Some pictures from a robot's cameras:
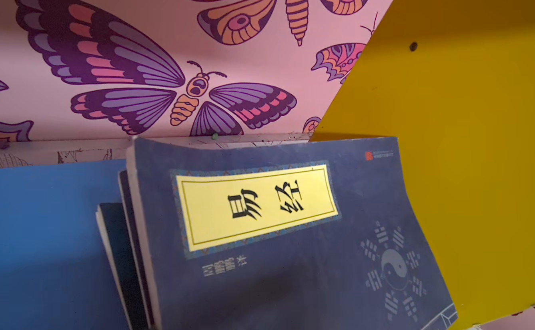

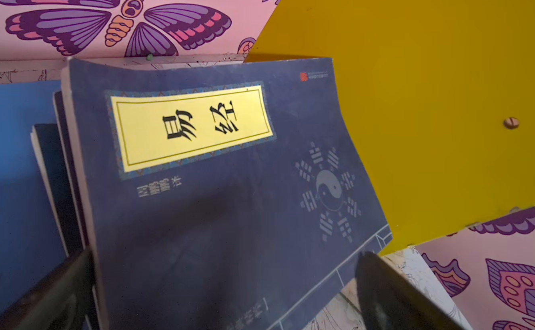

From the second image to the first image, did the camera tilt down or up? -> Up
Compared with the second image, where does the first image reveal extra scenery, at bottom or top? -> Top
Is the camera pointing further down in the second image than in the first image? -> Yes
